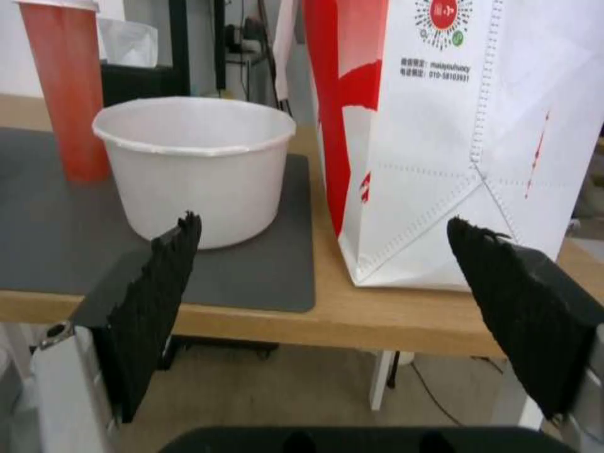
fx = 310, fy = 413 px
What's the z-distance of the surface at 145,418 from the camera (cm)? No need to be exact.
100 cm
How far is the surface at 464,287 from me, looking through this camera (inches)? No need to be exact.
12 in
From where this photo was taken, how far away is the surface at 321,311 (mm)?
293 mm
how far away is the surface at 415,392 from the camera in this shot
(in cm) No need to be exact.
121 cm
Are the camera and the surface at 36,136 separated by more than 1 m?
no
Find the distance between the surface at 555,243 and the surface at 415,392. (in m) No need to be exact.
1.06 m
